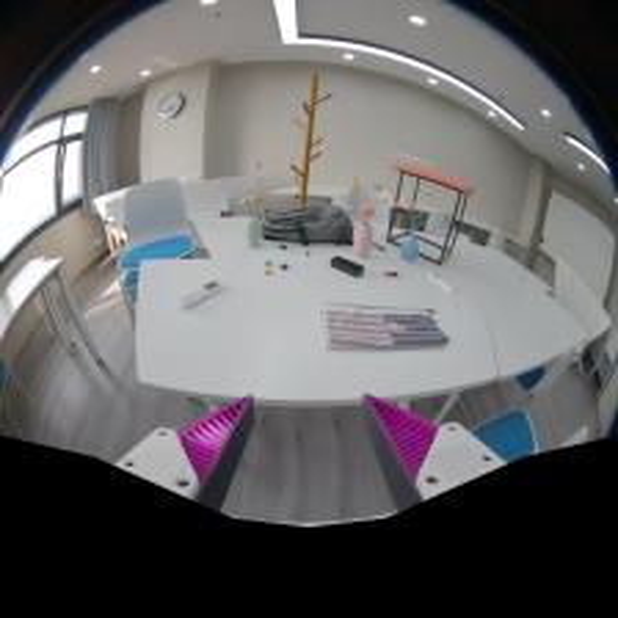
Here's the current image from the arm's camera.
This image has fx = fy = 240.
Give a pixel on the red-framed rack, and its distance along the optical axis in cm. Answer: (431,177), 90.1 cm
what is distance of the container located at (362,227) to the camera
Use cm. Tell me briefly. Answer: Roughly 98.7 cm from the viewpoint.
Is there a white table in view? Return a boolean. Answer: true
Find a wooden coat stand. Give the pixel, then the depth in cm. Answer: (310,139), 130.3 cm
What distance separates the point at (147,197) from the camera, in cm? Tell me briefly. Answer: Looks like 108.6 cm.
